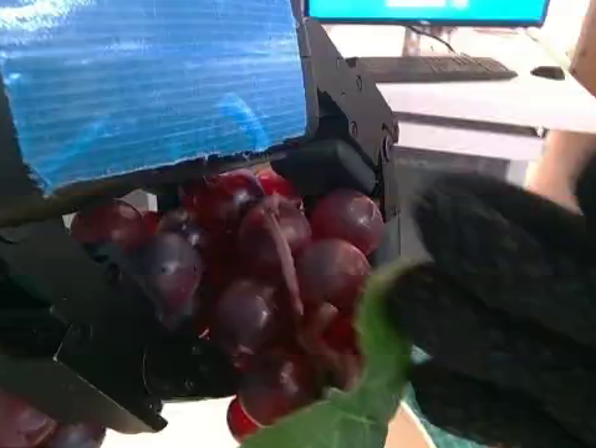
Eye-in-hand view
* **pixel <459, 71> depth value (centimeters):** 129
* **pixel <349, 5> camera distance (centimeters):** 117
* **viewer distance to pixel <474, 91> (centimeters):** 121
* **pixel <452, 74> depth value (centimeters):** 128
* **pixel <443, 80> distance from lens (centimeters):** 128
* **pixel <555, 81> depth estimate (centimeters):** 130
